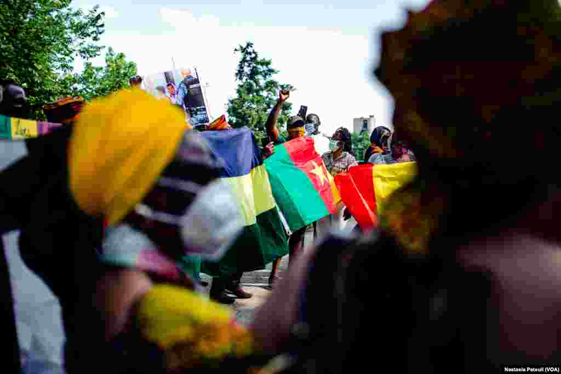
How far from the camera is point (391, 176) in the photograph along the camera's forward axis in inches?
227

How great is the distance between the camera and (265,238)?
20.6 feet

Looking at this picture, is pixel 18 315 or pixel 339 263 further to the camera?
pixel 18 315

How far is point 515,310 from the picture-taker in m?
1.06

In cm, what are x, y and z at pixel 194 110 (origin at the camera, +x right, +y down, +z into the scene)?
(-101, -90, 627)

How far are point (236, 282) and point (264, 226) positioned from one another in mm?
727

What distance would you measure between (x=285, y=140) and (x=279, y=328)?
6.75m

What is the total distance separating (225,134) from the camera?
5.95 meters

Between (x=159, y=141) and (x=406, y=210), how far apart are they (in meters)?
0.60

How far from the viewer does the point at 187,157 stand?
1319 mm

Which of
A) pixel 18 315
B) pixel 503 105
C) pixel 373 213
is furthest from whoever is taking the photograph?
pixel 373 213

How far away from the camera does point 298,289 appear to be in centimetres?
122

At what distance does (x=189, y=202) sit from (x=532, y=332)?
820 mm

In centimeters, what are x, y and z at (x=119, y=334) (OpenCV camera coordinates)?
(-37, 34, 121)

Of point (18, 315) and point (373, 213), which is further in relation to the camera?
point (373, 213)

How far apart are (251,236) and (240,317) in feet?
2.87

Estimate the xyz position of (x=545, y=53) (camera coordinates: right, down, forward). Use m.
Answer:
(0.54, -0.27, 1.09)

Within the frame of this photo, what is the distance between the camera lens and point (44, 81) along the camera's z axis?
1419 centimetres

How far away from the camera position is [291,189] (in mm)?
7094

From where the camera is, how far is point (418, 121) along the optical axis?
3.93 feet

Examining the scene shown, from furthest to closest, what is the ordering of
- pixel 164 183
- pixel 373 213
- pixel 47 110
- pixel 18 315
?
pixel 373 213
pixel 47 110
pixel 18 315
pixel 164 183

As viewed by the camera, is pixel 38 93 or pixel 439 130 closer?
pixel 439 130

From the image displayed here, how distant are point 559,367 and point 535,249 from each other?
0.24 metres
